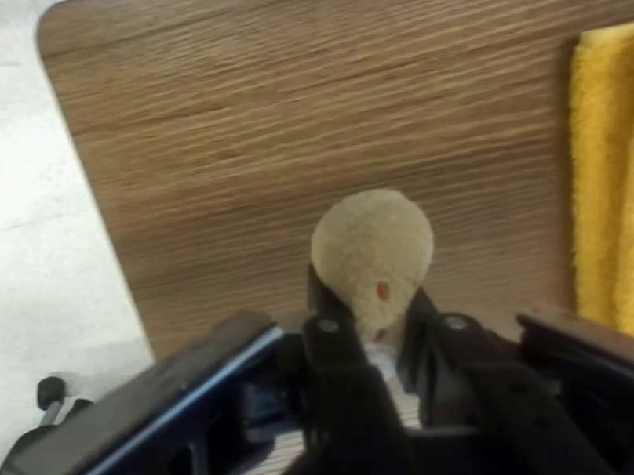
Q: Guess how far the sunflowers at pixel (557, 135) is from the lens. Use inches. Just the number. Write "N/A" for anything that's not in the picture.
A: N/A
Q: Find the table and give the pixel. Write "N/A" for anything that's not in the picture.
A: (255, 145)
